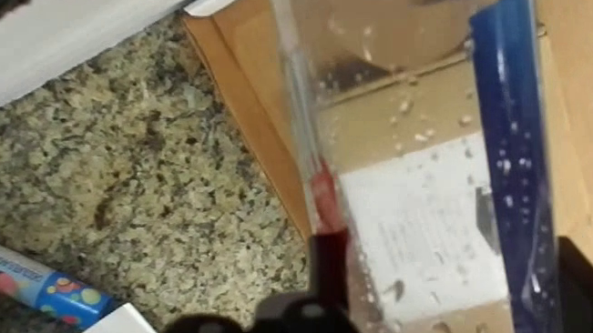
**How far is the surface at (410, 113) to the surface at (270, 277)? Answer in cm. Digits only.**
40.8

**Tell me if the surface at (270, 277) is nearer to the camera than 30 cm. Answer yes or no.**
no

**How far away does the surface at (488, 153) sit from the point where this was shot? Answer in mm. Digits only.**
141

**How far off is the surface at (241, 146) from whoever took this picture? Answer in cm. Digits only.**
50.2

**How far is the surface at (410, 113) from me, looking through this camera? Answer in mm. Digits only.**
142

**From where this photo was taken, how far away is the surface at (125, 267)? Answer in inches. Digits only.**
21.9

